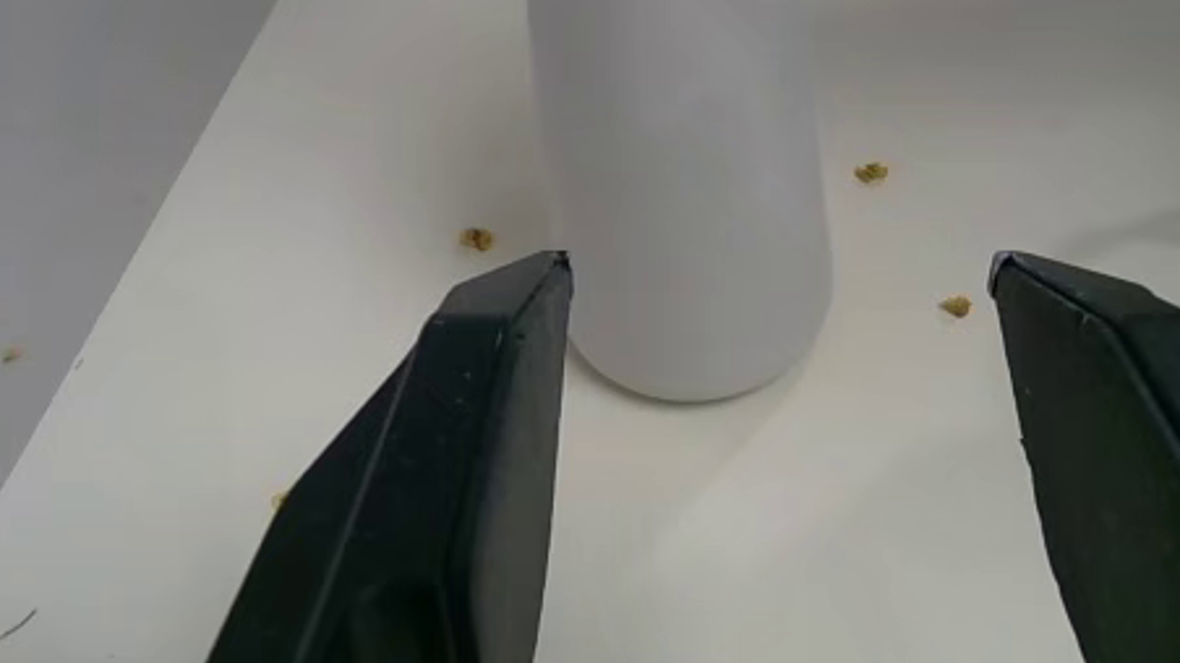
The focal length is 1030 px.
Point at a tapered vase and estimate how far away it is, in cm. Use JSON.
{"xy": [680, 108], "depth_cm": 20.2}
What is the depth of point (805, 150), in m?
0.236
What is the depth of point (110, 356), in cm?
28.8
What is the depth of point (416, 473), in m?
0.066
